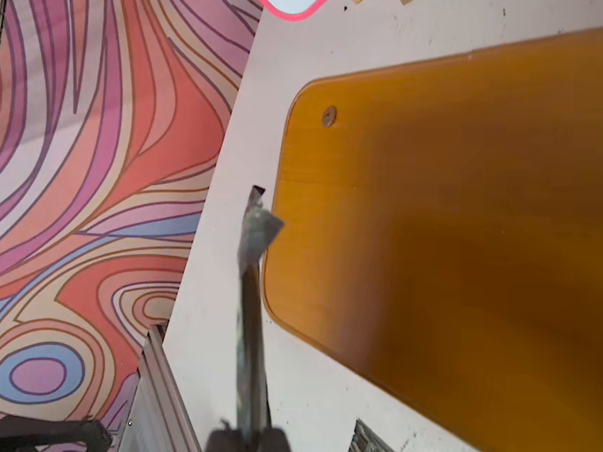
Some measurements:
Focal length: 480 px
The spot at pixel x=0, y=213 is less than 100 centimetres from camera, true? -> Yes.
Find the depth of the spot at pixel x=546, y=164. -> Approximately 12.0 centimetres.
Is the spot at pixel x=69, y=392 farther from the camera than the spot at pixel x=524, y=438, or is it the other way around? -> The spot at pixel x=69, y=392.
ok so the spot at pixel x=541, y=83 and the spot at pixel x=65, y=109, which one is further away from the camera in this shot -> The spot at pixel x=65, y=109.
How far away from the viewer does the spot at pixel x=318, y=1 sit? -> Approximately 35.6 centimetres.
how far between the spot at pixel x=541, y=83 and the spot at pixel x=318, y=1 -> Approximately 27.1 centimetres.
